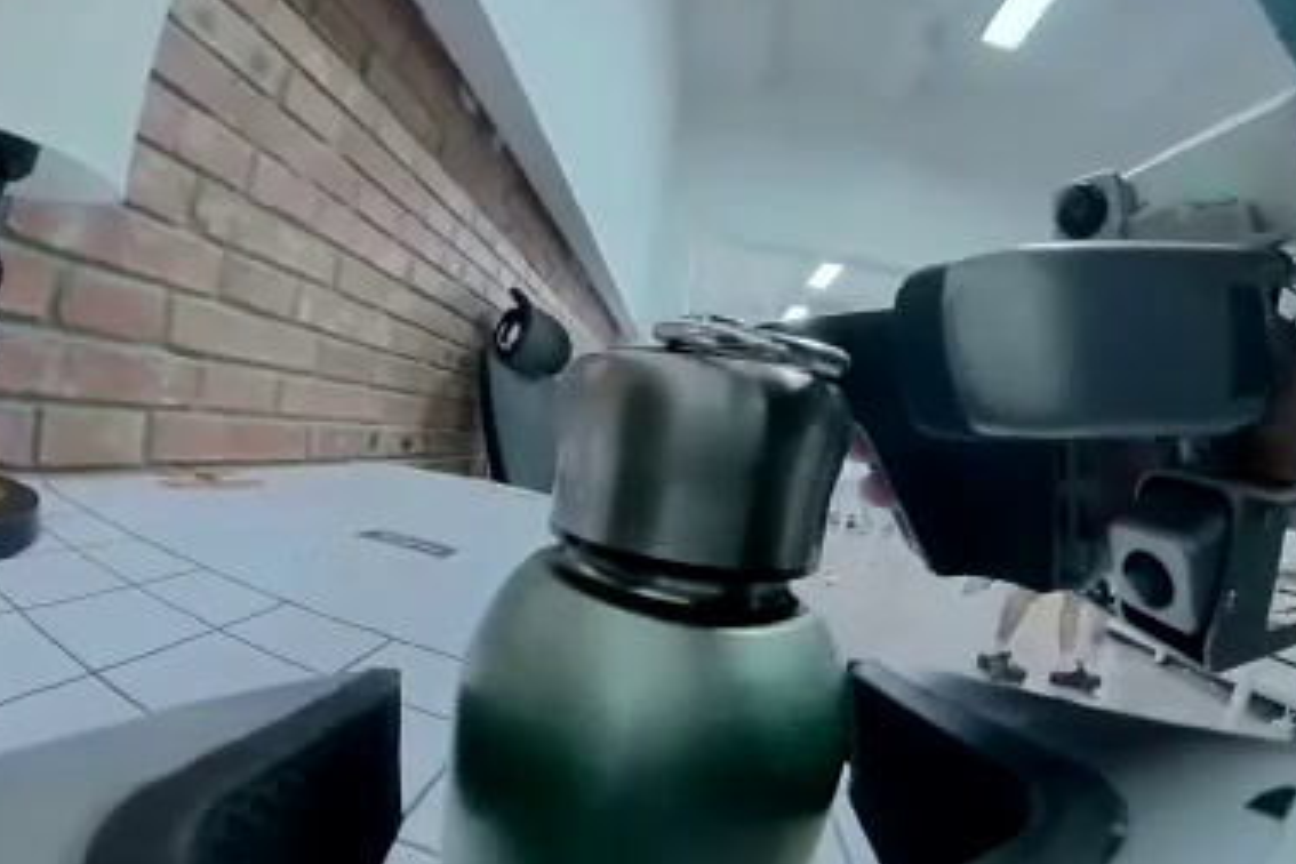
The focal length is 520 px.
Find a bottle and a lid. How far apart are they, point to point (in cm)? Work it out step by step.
Bottle: pixel (653, 701), depth ~ 7.4 cm
Lid: pixel (697, 447), depth ~ 8.0 cm
Offset across the image ~ 4.0 cm
Depth offset = 8.0 - 7.4 = 0.6 cm
Straight-line distance = sqrt(offset across the image**2 + depth offset**2) = sqrt(4.0**2 + 0.6**2) = 4.0 cm
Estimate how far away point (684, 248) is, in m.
3.144
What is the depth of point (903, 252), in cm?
290.4
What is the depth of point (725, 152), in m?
3.038
